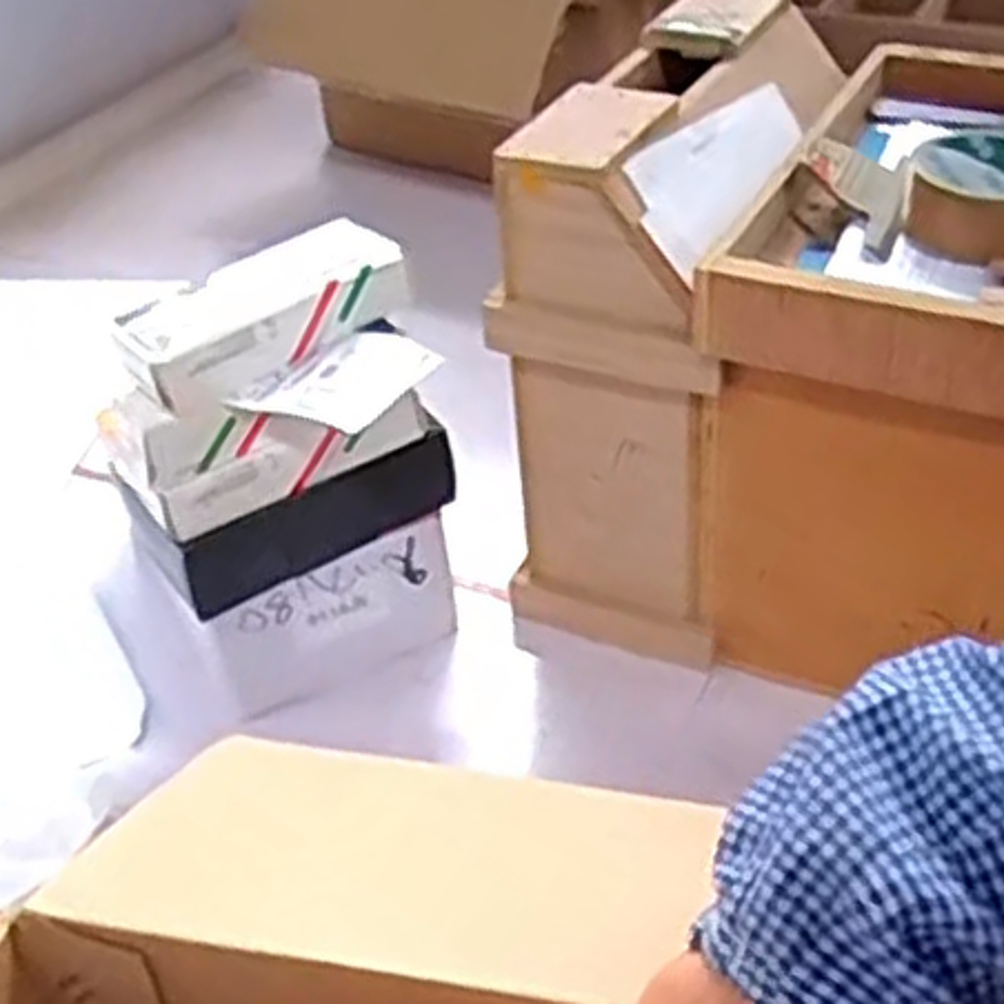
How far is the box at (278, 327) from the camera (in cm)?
75.7
